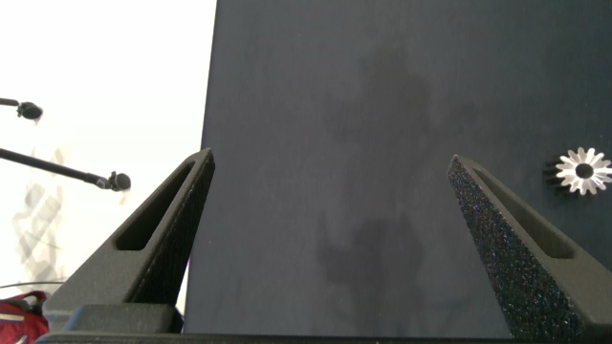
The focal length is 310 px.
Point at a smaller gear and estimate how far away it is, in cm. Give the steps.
Pixel: (585, 170)
Edges: (583, 149), (583, 194)
Size in the image = 194 - 149 = 45 px
Real size ≈ 4.8 cm
Distance from the camera = focal length * real size / size in the image = 310 * 4.8 / 45 = 33.1 cm
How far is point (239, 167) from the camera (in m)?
0.454
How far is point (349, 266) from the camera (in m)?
0.400
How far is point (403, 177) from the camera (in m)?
0.398
